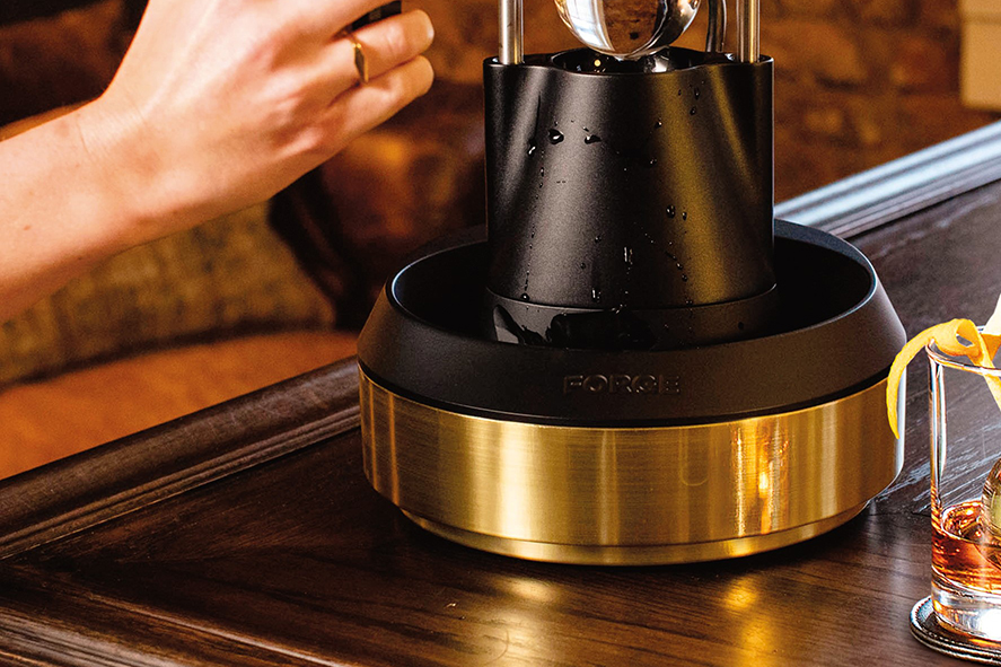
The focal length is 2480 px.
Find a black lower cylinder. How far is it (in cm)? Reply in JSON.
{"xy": [629, 203], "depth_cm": 90.1}
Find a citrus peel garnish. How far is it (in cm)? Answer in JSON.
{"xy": [964, 348], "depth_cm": 87.5}
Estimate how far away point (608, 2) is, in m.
0.89
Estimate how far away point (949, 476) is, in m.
0.86
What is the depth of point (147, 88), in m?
0.84
